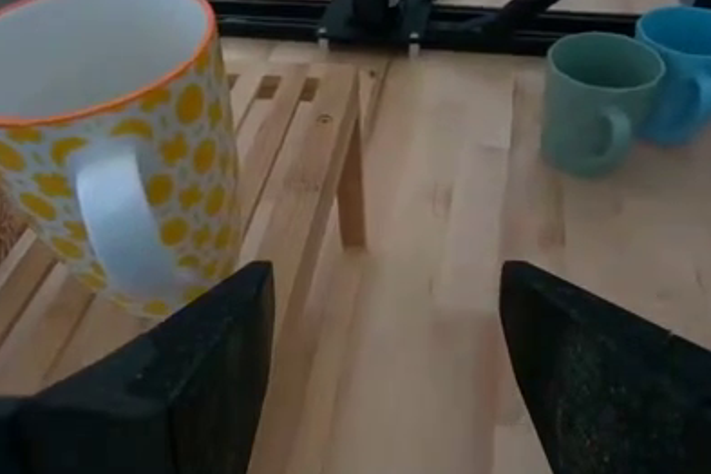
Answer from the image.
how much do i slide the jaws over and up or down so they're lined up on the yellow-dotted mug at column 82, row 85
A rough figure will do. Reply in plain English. Shift 0.10 m to the left and 0.02 m up.
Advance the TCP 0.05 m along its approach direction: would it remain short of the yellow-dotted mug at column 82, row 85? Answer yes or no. Yes
